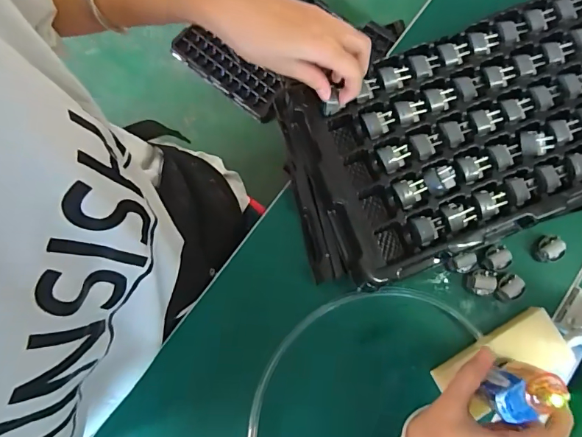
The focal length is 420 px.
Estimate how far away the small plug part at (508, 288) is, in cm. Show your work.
Edges: (495, 290), (525, 290)
Actual size ≈ 2.9 cm
Size in the image = 525 - 495 = 30 px
Distance from the camera = focal length * actual size / size in the image = 420 * 2.9 / 30 = 40.6 cm
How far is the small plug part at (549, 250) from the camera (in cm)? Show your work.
Edges: (532, 248), (566, 248)
Actual size ≈ 3.4 cm
Size in the image = 566 - 532 = 34 px
Distance from the camera = focal length * actual size / size in the image = 420 * 3.4 / 34 = 42.0 cm
